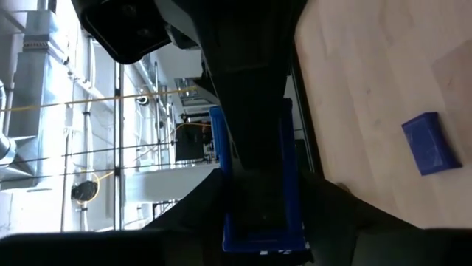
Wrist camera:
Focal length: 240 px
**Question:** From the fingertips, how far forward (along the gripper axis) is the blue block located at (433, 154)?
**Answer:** 12.7 centimeters.

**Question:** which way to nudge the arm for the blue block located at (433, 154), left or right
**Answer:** My answer: right.

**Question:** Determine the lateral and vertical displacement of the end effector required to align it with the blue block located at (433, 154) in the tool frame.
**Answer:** Go 19.1 centimeters to the right and 4.6 centimeters down.

